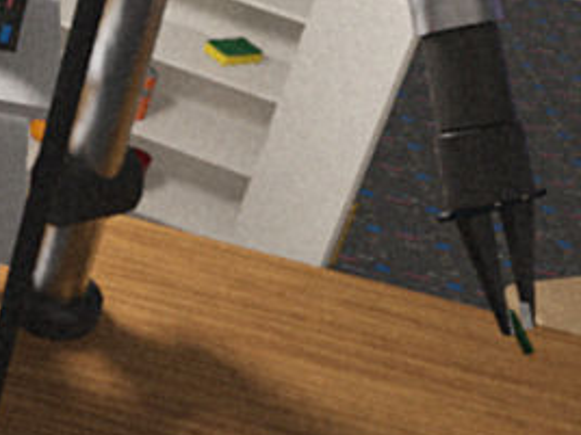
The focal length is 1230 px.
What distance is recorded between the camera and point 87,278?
4.512 ft

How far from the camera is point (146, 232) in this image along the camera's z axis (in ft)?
5.322

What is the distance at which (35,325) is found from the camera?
53.44 inches

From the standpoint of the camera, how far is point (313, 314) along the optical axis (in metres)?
1.590

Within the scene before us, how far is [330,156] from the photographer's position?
2.460 m

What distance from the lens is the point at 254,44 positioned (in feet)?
9.345
